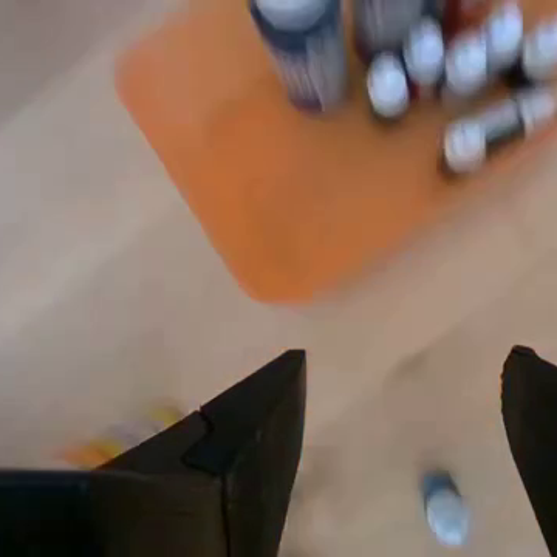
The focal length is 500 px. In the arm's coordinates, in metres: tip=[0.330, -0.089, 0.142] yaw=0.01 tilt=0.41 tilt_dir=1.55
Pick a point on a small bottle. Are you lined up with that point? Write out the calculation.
Small bottle: pixel (443, 506)
Spot straight below the gripper: (359, 337)
Error right in the picture ~ 0.036 m
Error up in the picture ~ -0.076 m
Picture right, in the arm's axes = (cos(yaw), sin(yaw)) = (cos(0.01), sin(0.01)) = (1.000, 0.010)
Picture up, in the arm's axes = (-sin(yaw), cos(yaw)) = (-0.010, 1.000)
Move = error right * picture right + error up * picture up = 0.036 * (1.000, 0.010) + (-0.076) * (-0.010, 1.000) = (0.037, -0.076) m
Target = tip + move = (0.330, -0.089) + (0.037, -0.076) = (0.367, -0.165) m
Distance to move = sqrt(0.037**2 + (-0.076)**2) = 0.085 m
Lined up (within 0.02 m)? 0.085 >= 0.02, so no
